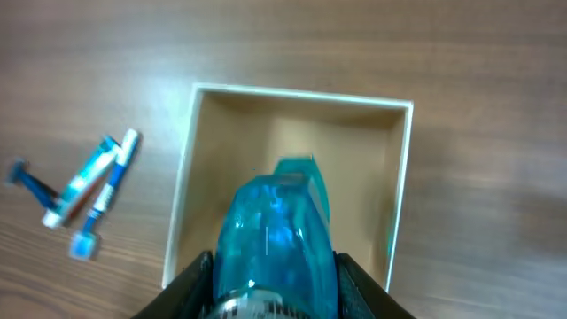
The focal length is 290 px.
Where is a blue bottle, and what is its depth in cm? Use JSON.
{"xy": [275, 258], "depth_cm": 7.5}
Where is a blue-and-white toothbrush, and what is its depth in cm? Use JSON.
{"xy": [83, 242], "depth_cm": 38.5}
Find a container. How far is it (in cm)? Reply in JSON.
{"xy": [254, 124], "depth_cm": 34.7}
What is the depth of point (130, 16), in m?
0.400
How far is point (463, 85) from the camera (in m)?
0.306
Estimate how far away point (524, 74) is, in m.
0.295
